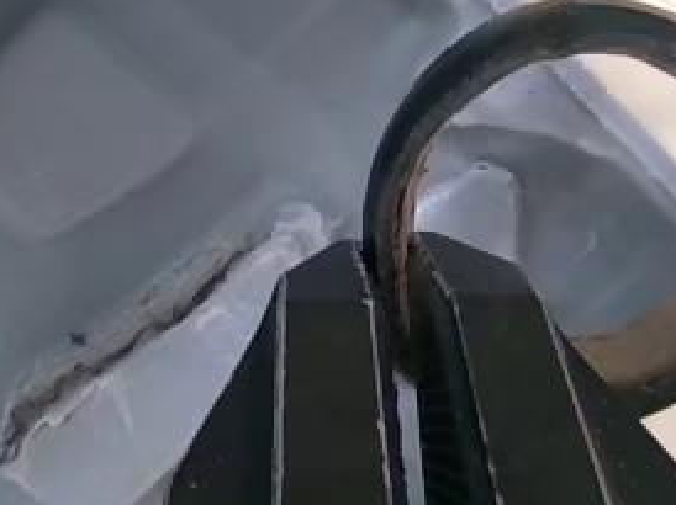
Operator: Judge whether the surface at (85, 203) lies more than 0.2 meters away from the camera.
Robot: no
